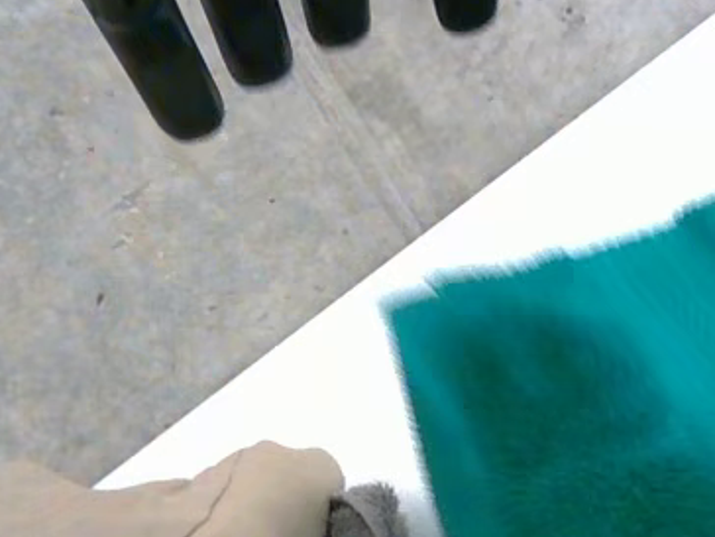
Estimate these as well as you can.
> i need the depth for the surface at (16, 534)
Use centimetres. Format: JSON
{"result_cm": 21}
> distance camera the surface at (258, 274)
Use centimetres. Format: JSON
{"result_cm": 57}
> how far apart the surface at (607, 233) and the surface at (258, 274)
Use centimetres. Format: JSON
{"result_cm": 26}
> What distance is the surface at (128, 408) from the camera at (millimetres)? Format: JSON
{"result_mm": 550}
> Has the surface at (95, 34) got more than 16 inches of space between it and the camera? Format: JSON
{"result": true}
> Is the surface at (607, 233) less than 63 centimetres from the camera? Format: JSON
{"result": true}
